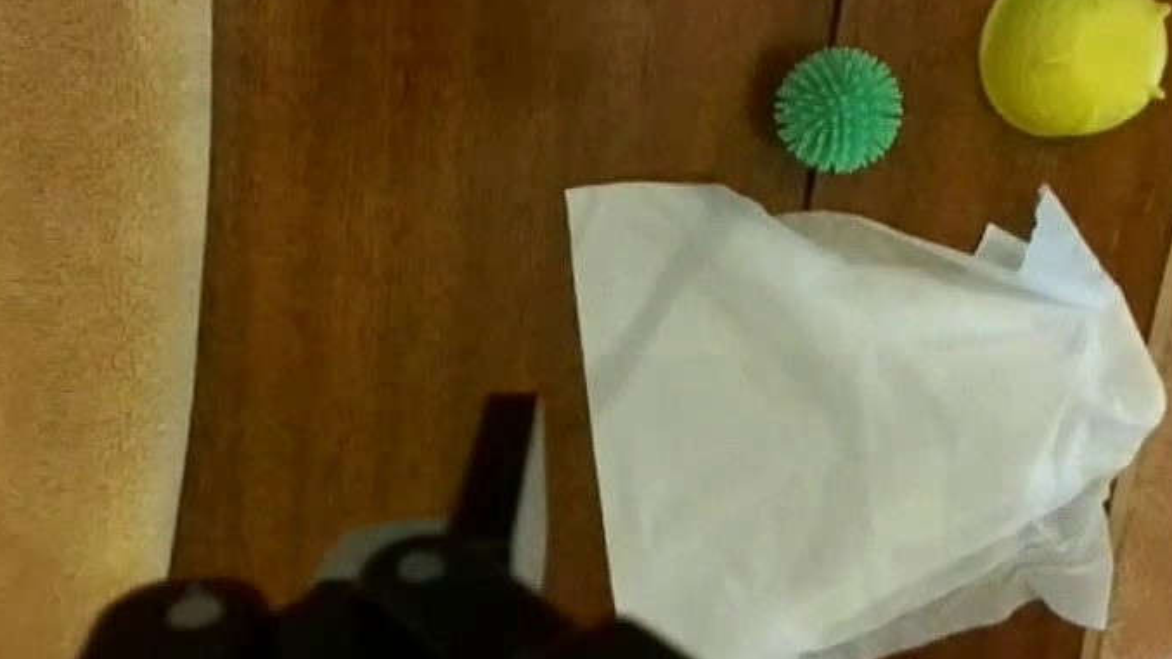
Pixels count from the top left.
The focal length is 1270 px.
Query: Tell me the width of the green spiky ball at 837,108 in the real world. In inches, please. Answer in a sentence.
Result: The green spiky ball at 837,108 is roughly 1.6 in across.
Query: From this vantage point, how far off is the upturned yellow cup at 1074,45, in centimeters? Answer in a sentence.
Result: The range from the camera to the upturned yellow cup at 1074,45 is 39.6 cm.
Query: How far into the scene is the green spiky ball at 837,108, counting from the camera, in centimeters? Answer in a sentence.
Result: The distance from the camera to the green spiky ball at 837,108 is 38.7 cm.
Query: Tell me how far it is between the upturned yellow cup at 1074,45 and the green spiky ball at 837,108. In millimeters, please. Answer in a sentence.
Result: Going straight from the upturned yellow cup at 1074,45 to the green spiky ball at 837,108 covers 78 mm.
